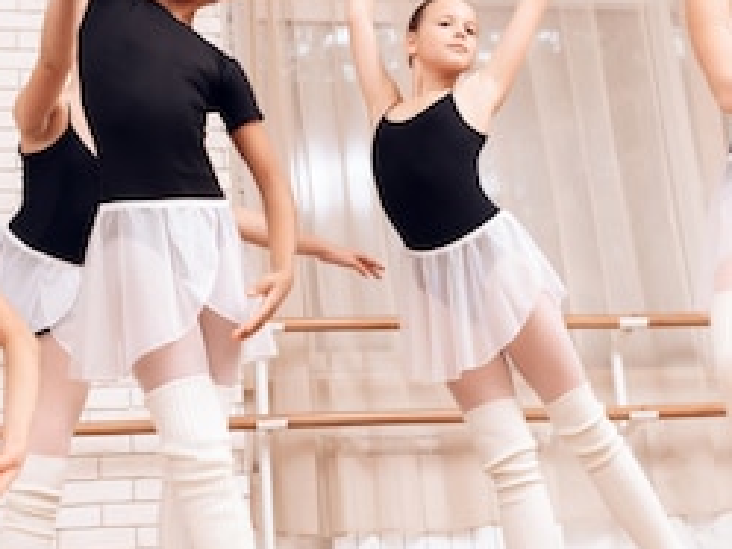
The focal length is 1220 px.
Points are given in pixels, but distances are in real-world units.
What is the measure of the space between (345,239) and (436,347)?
1364 mm

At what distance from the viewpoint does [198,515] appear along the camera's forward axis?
4.98 ft

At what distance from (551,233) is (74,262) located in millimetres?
1843

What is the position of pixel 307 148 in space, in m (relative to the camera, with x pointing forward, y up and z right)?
(3.48, 0.36, -0.17)

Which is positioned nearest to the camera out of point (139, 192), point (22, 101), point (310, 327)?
point (139, 192)

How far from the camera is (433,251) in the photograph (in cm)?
213

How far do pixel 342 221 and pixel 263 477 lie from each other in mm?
796

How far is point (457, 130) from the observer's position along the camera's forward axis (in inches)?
83.8

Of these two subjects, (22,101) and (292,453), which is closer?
(22,101)

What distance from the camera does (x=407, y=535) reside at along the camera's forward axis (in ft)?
10.6

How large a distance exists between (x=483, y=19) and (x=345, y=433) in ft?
4.67

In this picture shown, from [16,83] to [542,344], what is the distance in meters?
1.81

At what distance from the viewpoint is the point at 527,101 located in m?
3.75

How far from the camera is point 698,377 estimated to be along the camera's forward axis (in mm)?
3618

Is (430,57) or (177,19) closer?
(177,19)

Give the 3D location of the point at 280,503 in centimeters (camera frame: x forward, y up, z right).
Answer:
(316, -59, -22)

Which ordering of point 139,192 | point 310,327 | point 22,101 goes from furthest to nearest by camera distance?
point 310,327
point 22,101
point 139,192

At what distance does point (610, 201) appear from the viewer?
3697 mm

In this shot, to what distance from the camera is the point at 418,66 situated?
230 centimetres

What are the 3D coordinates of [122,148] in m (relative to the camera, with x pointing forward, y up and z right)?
(1.64, 0.17, -0.33)

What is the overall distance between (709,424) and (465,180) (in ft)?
5.69

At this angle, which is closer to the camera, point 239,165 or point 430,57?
point 430,57

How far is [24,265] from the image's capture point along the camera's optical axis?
2.09 m
